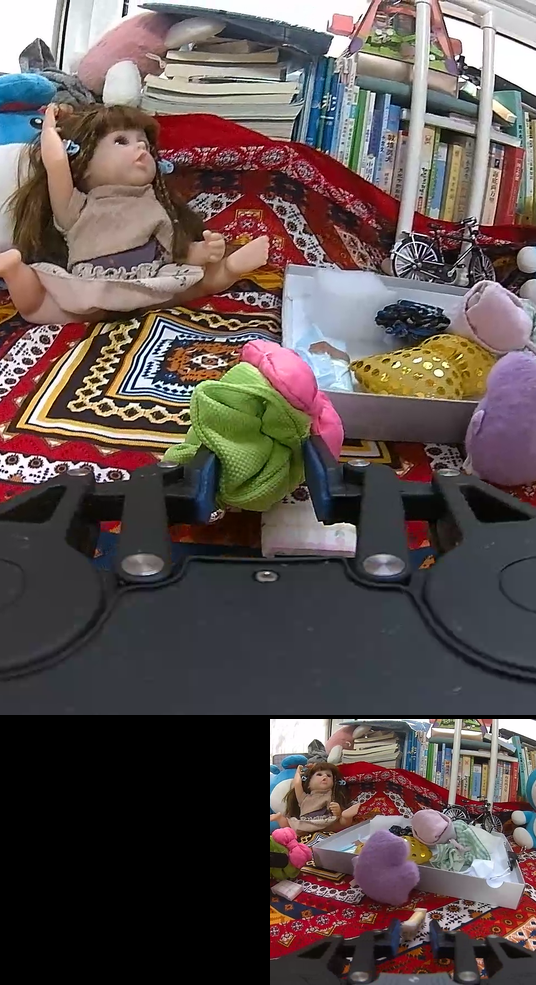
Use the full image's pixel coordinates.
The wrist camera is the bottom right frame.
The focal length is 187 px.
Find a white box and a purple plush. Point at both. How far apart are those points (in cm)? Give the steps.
White box: at (468, 891), depth ≈ 20.5 cm
Purple plush: at (386, 869), depth ≈ 18.8 cm
Offset in the image plane ≈ 9.3 cm
Depth offset = 20.5 - 18.8 = 1.7 cm
Total distance = sqrt(offset in the image plane^2 + depth offset^2) = sqrt(9.3^2 + 1.7^2) = 9.5 cm
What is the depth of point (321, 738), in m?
0.584
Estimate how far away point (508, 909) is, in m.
0.197
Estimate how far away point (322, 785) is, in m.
0.397
